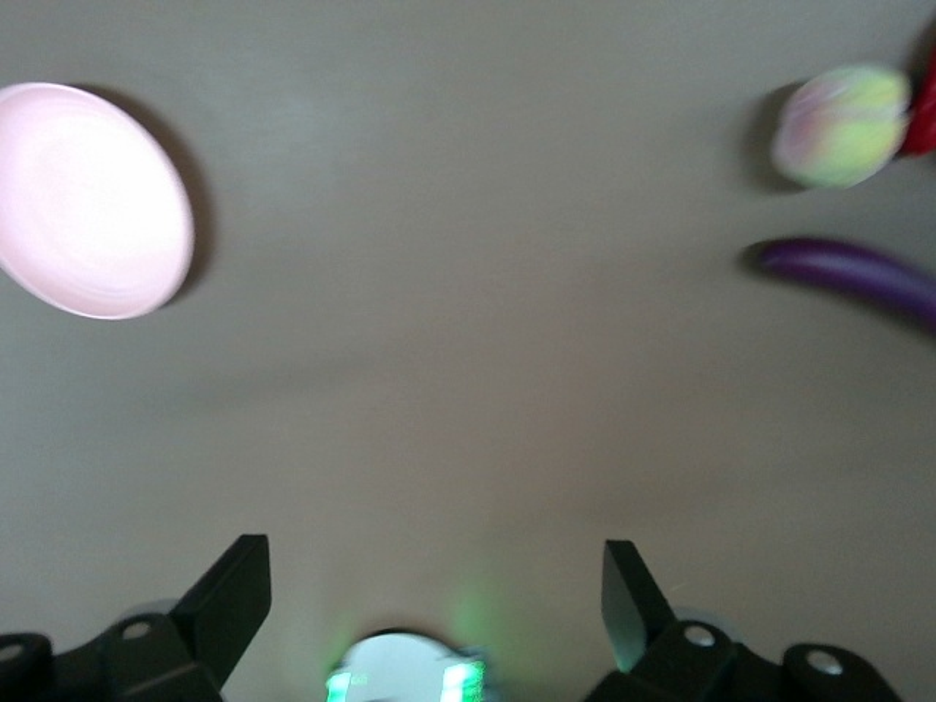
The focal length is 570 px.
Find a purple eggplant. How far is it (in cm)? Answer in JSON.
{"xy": [866, 274], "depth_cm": 43.7}
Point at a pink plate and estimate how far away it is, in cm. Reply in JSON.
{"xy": [95, 212], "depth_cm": 50.3}
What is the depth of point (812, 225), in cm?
46.0
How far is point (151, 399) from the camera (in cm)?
58.8
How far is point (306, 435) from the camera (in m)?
0.588
